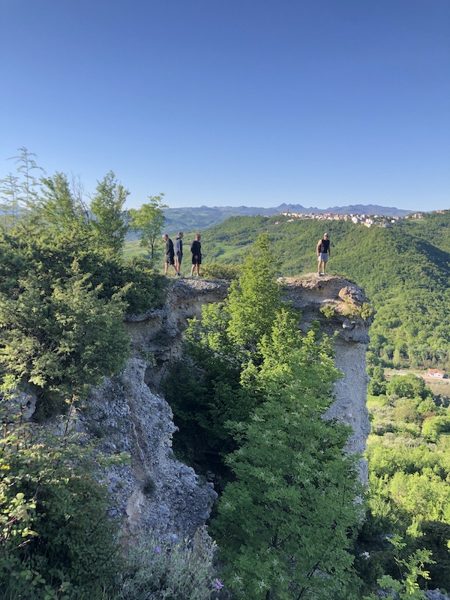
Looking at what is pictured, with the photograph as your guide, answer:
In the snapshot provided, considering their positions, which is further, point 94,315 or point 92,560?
point 94,315

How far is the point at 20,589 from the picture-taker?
3582 mm

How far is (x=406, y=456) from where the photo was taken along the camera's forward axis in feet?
145

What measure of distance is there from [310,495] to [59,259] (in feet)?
36.6

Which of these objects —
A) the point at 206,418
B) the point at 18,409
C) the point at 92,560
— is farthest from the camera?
the point at 206,418

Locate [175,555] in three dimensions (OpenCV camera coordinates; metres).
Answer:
(-0.85, 4.33, 5.68)

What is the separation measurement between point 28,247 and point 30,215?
15.1 ft

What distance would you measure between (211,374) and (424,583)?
12910mm

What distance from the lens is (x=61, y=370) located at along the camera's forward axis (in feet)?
25.5

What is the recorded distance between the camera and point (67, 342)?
8.01 m

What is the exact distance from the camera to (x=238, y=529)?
27.3 ft

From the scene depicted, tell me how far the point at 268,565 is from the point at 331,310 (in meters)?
12.0

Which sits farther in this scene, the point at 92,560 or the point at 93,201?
the point at 93,201

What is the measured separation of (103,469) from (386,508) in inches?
1189

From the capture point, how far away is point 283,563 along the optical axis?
7141mm

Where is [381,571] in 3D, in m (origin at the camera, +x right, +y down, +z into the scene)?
(5.90, 10.23, 12.64)

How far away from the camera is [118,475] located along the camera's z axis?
7.87 m

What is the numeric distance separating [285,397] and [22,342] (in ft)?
23.2

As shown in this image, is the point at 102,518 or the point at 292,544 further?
the point at 292,544

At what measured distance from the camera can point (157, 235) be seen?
20.7 meters

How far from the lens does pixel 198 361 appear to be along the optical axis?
14.0 metres

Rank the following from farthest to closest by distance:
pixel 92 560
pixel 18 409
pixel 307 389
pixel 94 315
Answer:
pixel 307 389
pixel 94 315
pixel 18 409
pixel 92 560

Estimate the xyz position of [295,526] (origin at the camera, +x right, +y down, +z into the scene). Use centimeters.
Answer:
(157, 507, 749)
